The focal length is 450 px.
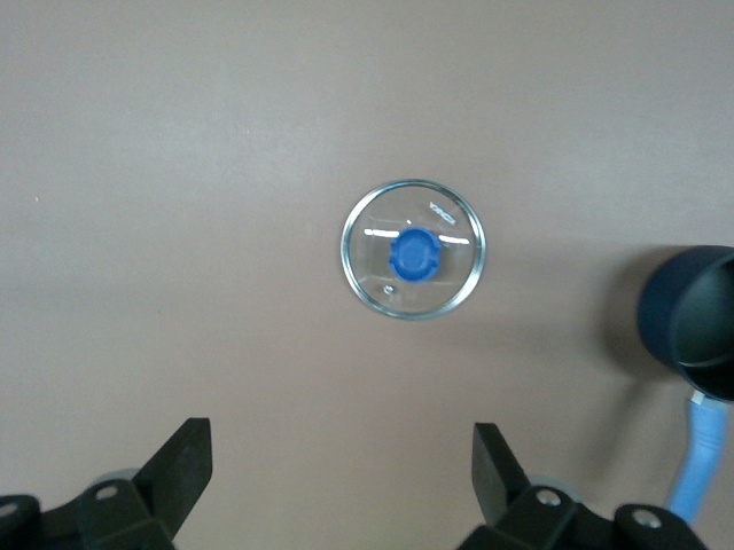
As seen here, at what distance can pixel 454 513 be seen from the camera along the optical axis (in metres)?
0.609

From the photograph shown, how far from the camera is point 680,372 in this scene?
0.476 metres

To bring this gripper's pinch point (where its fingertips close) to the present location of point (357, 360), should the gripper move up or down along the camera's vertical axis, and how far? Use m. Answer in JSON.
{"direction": "down", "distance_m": 0.042}

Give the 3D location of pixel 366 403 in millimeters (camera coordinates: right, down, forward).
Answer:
(-6, 164, 587)

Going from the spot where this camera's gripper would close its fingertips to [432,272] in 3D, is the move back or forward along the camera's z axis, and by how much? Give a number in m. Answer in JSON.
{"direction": "forward", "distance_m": 0.334}

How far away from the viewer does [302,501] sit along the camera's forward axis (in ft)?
2.030

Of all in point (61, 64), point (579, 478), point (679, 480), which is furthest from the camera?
point (579, 478)

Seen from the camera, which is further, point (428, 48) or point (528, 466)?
point (528, 466)

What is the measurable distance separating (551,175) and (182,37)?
1.517ft

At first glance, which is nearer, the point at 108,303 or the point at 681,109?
the point at 681,109

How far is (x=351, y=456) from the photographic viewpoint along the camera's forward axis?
602mm

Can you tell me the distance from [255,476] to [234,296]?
257 millimetres

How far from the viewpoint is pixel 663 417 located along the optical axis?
569 millimetres

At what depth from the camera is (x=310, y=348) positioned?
57.7 centimetres

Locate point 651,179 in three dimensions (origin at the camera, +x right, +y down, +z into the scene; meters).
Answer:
(0.331, -0.118, 0.518)

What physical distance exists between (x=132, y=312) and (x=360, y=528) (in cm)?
43.1

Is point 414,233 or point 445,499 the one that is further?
point 445,499

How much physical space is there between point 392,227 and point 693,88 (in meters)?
0.374

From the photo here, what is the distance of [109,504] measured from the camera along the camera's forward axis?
99mm

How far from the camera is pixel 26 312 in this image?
1.928 feet

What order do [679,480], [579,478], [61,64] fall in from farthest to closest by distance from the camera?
[579,478]
[61,64]
[679,480]

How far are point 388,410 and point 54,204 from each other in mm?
504

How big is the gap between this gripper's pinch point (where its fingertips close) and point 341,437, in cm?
46.0

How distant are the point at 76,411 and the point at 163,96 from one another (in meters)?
0.441

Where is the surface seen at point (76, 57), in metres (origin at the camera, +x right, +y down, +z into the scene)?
(-0.351, -0.265, 0.526)

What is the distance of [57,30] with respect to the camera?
1.711 ft

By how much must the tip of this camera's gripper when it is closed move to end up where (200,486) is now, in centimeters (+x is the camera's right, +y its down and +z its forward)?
(-4.4, 0.4, -2.3)
